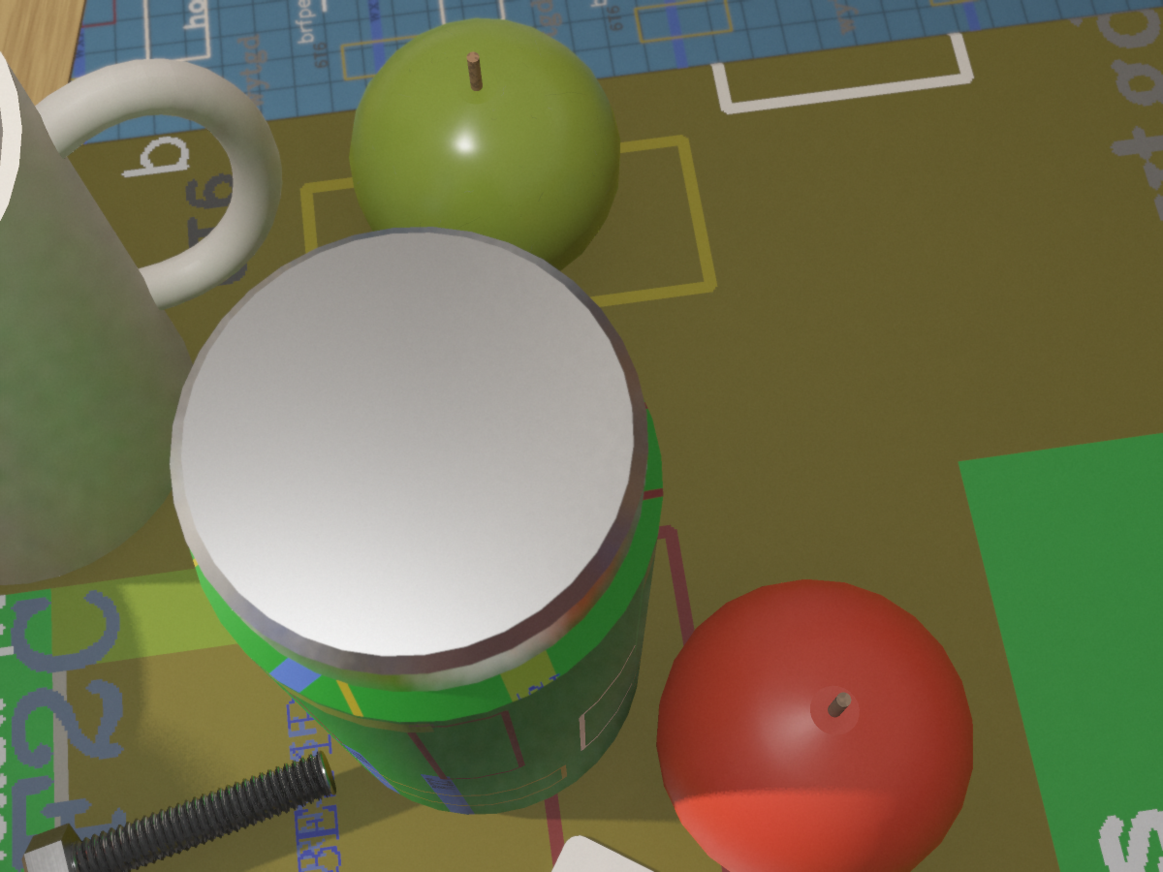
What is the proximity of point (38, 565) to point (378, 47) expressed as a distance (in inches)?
46.14

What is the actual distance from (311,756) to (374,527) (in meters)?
0.132

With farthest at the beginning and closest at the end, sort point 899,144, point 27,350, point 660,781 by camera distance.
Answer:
point 899,144, point 660,781, point 27,350

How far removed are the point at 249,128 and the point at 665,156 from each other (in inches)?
4.65

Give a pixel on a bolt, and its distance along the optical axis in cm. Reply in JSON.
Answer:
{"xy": [183, 822], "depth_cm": 29.5}

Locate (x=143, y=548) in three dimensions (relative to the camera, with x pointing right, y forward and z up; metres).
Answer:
(-0.098, 0.328, -0.025)

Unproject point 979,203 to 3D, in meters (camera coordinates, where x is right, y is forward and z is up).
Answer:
(0.097, 0.357, 0.057)

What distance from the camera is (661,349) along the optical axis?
344 millimetres

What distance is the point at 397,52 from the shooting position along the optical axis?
1.045 ft

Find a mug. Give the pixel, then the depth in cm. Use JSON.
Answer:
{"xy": [102, 310], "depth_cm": 27.3}

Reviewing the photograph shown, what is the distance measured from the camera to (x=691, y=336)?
0.345 m

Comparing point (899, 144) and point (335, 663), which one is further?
point (899, 144)

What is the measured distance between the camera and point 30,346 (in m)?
0.251

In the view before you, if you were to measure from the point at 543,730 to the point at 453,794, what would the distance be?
0.167 feet

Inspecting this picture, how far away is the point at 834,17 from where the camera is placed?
1.421m

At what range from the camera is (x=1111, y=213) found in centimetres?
35.6

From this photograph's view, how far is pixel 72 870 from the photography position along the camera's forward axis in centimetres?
29.1

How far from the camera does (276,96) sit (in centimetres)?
139.4

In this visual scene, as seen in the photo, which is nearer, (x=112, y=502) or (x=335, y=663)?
(x=335, y=663)
